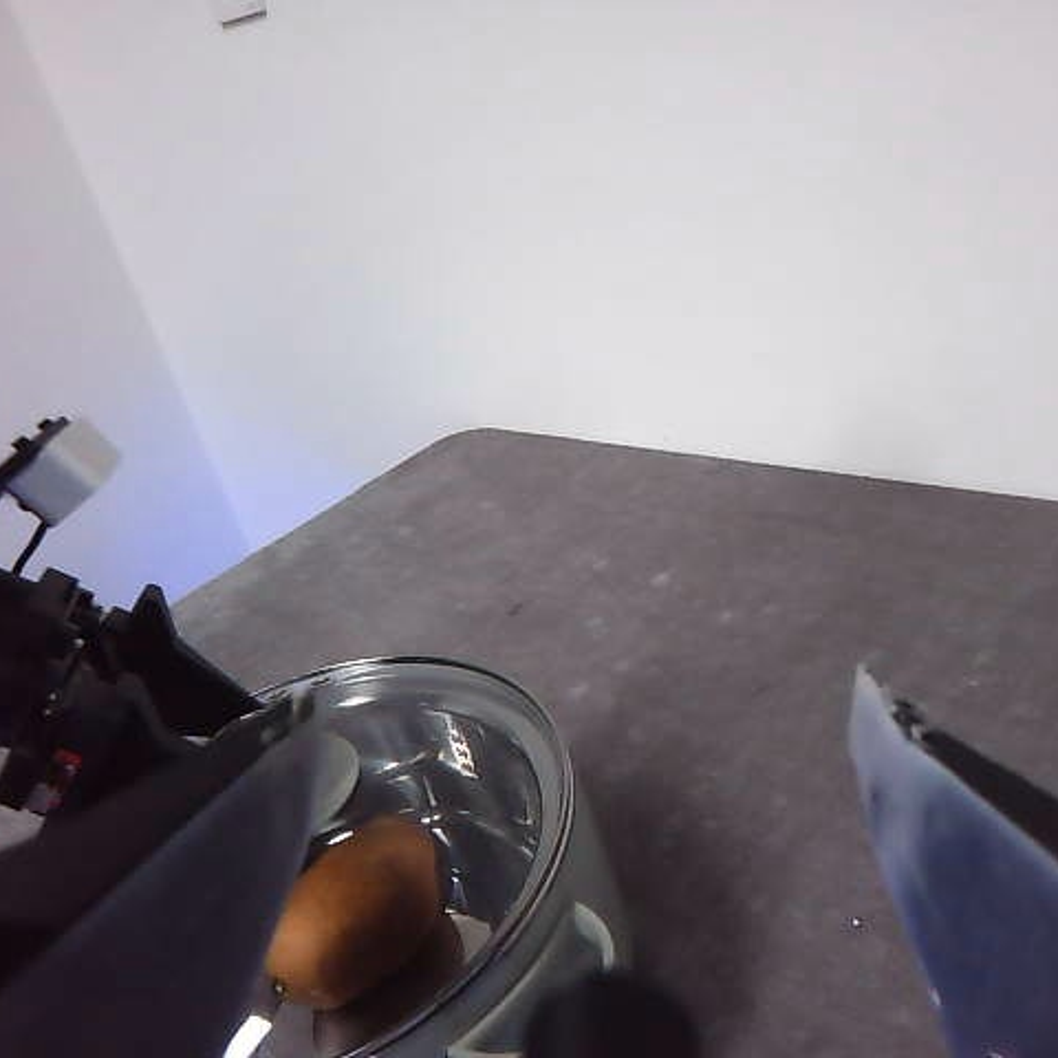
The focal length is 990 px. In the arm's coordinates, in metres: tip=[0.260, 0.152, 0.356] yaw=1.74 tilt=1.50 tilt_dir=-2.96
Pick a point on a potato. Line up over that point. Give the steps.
Potato: at (355, 911)
Spot straight below the gripper: below the image
Gap right in the image ≈ -0.137 m
Gap up in the image ≈ 0.208 m
Image right, in the arm's axes = (cos(yaw), sin(yaw)) = (cos(1.74), sin(1.74)) = (-0.168, 0.986)
Image up, in the arm's axes = (-sin(yaw), cos(yaw)) = (-0.986, -0.168)
Move = gap right × image right + gap up × image up = -0.137 × (-0.168, 0.986) + 0.208 × (-0.986, -0.168) = (-0.182, -0.170) m
New position = tip + move = (0.260, 0.152) + (-0.182, -0.170) = (0.078, -0.018) m
Length of the move = √((-0.182)² + (-0.170)²) = 0.249 m
Lined up to begin with (within 0.02 m)? 0.249 ≥ 0.02, so no
